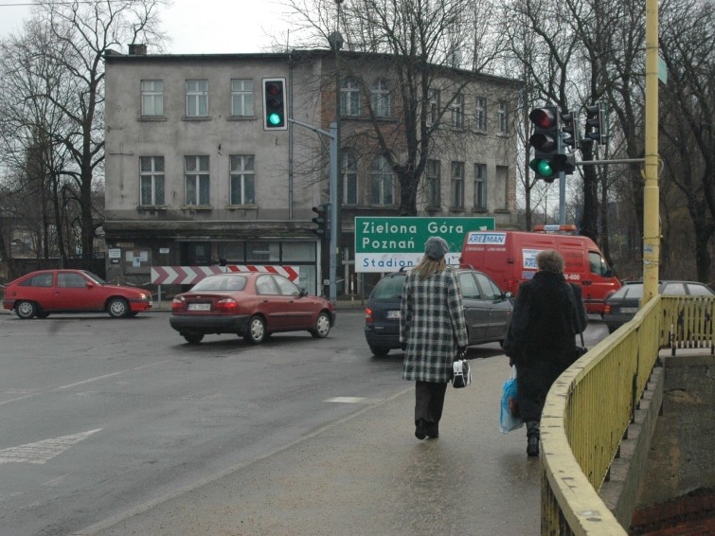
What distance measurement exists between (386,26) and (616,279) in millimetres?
14138

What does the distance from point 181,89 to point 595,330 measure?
81.3ft

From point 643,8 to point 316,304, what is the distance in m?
18.3

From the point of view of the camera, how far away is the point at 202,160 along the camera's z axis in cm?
4267

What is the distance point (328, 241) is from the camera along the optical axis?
135 ft

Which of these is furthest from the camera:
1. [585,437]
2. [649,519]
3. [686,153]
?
[686,153]

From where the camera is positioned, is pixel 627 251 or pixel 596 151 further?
pixel 627 251

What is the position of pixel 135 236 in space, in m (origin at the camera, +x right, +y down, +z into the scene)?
(-9.47, -1.36, 41.26)

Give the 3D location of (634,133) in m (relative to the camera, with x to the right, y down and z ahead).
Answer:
(10.24, -4.98, 35.36)

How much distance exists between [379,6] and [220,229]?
11.6 metres

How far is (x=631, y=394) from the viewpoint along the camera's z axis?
338 inches

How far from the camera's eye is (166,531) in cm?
567

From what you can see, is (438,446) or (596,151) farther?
(596,151)

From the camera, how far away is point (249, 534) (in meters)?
5.58

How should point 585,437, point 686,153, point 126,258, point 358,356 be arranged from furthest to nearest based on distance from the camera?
1. point 126,258
2. point 686,153
3. point 358,356
4. point 585,437

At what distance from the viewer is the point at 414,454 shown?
25.6 feet

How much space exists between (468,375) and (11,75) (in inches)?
1764

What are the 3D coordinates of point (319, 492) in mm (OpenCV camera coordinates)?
(-258, 1534, 6563)

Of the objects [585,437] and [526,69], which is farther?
[526,69]

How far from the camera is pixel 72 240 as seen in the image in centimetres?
6073

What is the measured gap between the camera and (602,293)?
1114 inches

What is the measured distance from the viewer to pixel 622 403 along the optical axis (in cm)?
773

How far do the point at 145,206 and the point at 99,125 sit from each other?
1014cm
